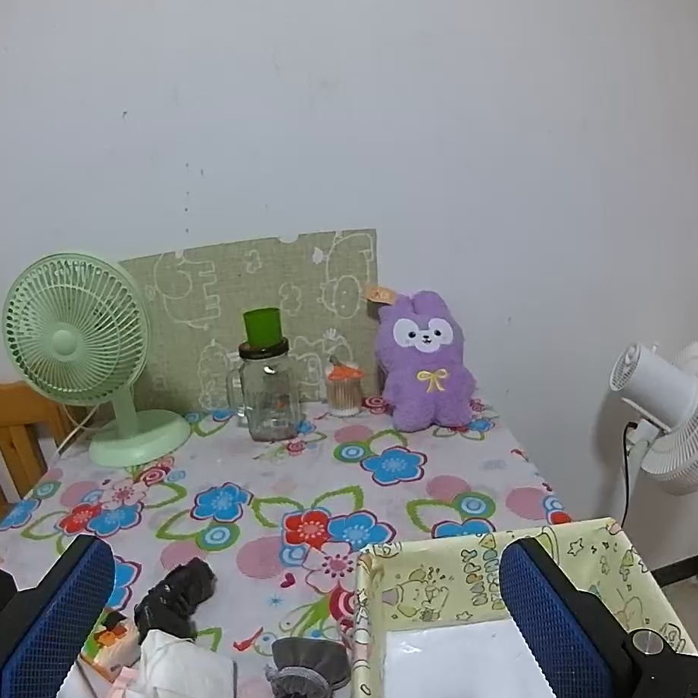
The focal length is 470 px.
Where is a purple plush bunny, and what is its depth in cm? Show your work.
Pixel: (421, 342)
Endpoints: (384, 368), (463, 355)
Size in the image = sqrt((463 - 384)**2 + (368 - 355)**2) = 80 px
Physical size ~ 12.2 cm
Distance = focal length * physical size / size in the image = 470 * 12.2 / 80 = 71.7 cm
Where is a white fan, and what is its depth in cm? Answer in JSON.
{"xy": [694, 403], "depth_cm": 58.0}
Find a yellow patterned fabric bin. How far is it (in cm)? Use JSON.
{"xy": [437, 581], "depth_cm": 30.8}
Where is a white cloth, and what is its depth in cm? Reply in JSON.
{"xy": [181, 694], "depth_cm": 26.0}
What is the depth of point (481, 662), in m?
0.29
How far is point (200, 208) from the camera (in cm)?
69.3
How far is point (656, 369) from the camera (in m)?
0.60
